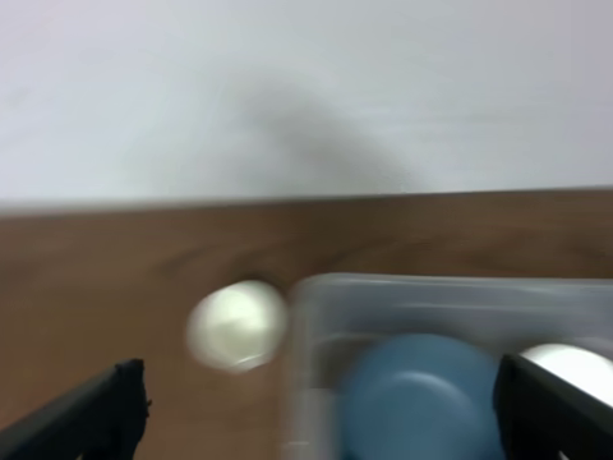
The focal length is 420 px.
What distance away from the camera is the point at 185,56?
1.236 feet

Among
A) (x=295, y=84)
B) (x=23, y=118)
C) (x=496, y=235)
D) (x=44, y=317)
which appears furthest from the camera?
(x=496, y=235)

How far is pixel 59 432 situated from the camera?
0.214 ft

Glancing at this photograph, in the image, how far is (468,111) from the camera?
0.435 metres

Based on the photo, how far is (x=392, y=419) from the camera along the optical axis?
0.401 meters

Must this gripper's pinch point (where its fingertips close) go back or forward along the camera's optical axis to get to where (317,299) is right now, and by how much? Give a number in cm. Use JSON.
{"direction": "forward", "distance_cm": 26.6}

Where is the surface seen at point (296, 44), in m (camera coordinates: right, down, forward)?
(-0.008, -0.164, 0.366)

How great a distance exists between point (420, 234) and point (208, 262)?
0.913 ft

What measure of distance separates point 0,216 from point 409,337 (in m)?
0.558

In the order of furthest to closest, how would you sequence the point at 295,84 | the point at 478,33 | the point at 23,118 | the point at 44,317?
the point at 44,317, the point at 23,118, the point at 295,84, the point at 478,33

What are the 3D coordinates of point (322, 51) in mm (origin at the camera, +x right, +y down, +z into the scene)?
(14, -160, 372)

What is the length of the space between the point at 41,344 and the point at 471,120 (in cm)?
54.7

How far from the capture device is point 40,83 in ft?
1.310

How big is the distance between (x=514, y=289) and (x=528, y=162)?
0.715 feet

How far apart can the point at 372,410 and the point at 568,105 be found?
1.223 feet

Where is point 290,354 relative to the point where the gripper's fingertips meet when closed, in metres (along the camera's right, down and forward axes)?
(-0.018, 0.107, 0.375)

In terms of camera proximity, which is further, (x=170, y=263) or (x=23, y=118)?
(x=170, y=263)

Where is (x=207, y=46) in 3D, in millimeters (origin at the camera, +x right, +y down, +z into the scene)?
(-88, -163, 368)

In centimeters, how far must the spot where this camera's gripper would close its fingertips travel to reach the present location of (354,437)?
33.3

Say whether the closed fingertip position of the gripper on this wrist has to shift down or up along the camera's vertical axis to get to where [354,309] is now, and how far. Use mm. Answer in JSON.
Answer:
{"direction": "down", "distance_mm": 45}

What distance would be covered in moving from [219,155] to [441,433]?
379 millimetres

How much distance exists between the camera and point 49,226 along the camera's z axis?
1.830 feet

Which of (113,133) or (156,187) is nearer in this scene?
(113,133)

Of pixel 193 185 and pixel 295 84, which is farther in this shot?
pixel 193 185

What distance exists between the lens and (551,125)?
452 mm

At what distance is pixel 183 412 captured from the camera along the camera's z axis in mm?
440

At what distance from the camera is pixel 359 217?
0.561 metres
